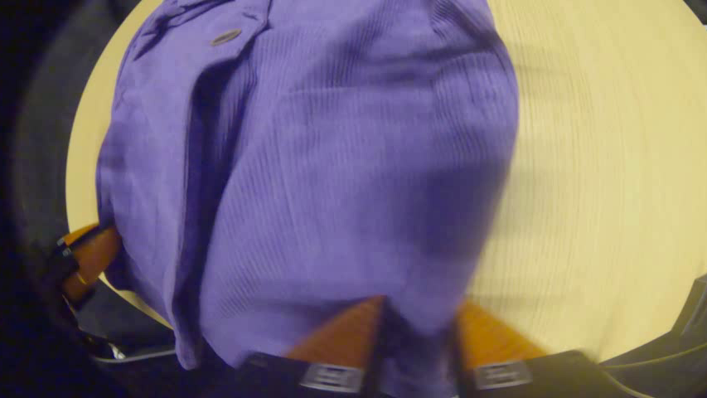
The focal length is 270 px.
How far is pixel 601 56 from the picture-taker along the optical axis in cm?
10.5

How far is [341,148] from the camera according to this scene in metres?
0.128

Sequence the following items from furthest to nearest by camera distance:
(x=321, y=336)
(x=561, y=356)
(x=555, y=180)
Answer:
(x=555, y=180) → (x=321, y=336) → (x=561, y=356)

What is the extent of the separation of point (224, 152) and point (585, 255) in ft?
0.753

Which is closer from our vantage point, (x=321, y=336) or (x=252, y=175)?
(x=321, y=336)

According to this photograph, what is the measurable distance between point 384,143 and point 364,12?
0.098 metres

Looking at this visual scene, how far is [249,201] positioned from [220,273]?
51 mm

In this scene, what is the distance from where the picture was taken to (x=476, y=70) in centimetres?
10.6

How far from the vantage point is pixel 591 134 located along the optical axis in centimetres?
11.4

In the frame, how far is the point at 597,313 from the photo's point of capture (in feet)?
0.352

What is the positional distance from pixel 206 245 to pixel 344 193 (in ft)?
0.298

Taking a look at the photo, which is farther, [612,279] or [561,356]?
[612,279]

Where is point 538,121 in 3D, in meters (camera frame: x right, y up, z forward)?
(0.107, 0.053, 0.124)

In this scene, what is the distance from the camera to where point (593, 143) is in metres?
0.113

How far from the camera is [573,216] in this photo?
4.67 inches

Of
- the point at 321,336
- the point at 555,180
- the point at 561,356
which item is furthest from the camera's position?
the point at 555,180

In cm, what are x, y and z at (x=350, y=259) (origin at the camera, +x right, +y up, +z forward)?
(-0.2, -3.3, 12.8)

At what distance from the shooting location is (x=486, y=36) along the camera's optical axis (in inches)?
3.92

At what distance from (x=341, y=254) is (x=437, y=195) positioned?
56 millimetres

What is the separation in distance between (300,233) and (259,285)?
0.041 meters

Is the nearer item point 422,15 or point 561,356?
point 561,356

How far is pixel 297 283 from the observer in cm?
12.9

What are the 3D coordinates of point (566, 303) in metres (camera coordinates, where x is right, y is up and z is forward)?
(0.128, -0.079, 0.116)
